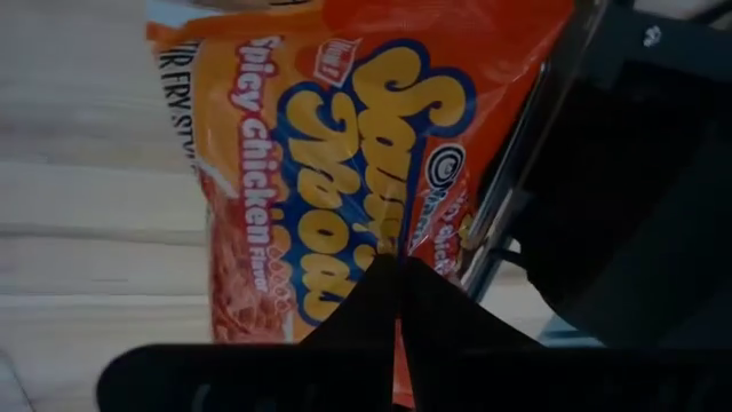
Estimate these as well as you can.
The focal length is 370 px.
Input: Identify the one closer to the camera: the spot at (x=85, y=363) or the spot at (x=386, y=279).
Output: spot at (x=386, y=279)
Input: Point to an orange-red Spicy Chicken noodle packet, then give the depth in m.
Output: (x=332, y=172), 0.11 m
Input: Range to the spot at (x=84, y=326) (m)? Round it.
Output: 0.26
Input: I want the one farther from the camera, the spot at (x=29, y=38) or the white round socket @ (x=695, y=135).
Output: Can't see any white round socket.
